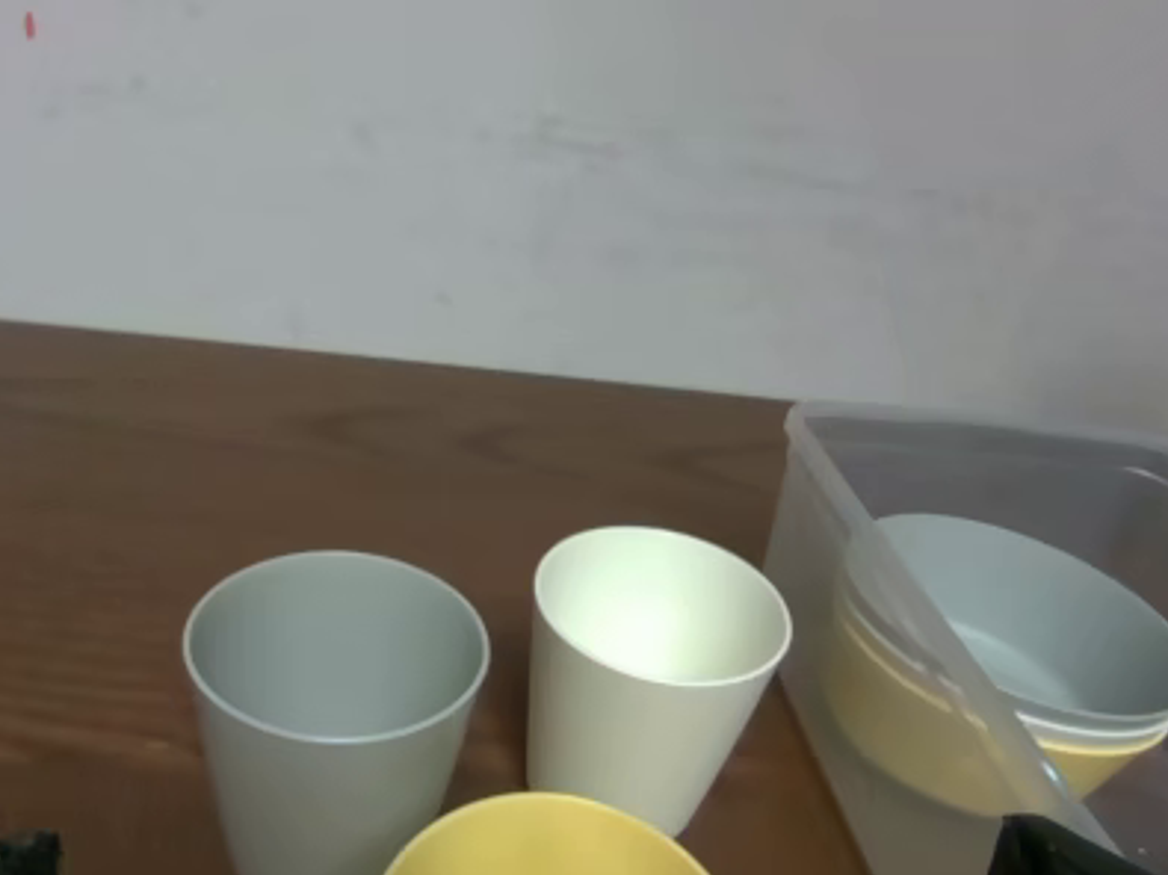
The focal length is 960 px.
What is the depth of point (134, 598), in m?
0.381
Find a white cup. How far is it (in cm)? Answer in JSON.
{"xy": [660, 616], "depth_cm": 32.1}
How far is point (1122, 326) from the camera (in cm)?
60.3
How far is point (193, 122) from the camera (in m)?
0.520
